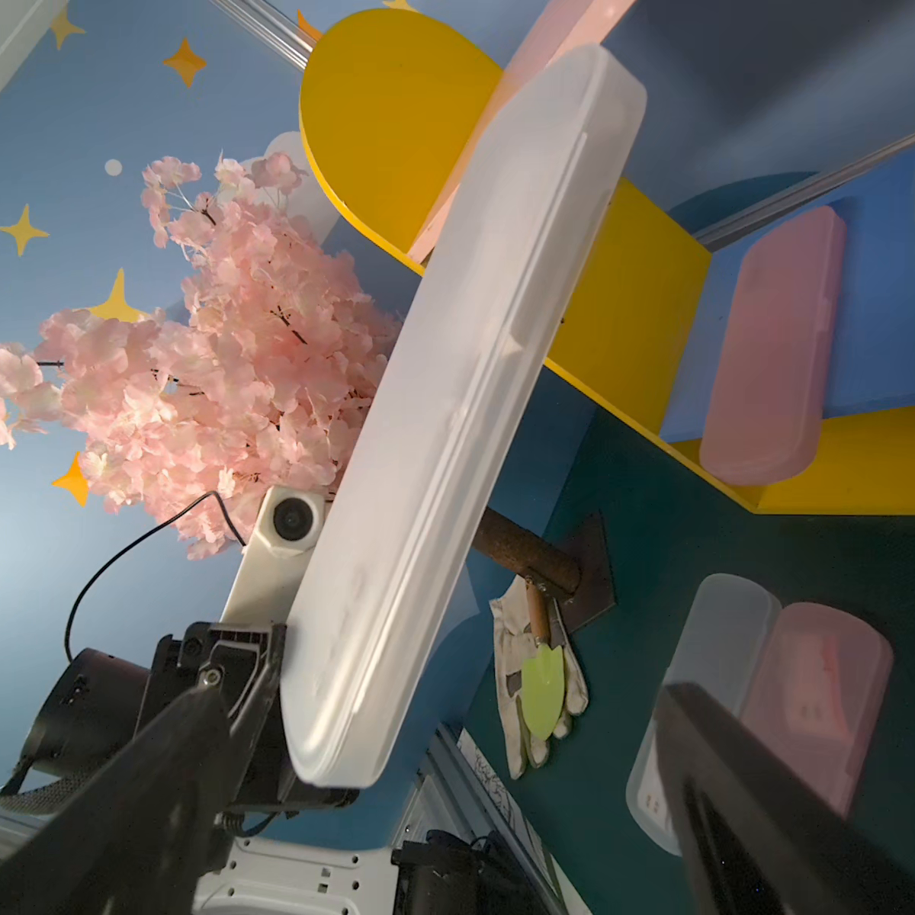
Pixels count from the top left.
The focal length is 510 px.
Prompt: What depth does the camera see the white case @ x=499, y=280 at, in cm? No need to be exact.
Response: 14 cm

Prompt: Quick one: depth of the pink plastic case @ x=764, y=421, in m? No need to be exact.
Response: 0.35 m

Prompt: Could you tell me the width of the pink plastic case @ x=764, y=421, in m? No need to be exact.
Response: 0.08 m

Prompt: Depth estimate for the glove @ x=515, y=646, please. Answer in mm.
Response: 722 mm

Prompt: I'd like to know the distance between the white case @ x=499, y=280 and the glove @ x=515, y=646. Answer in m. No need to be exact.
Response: 0.67 m

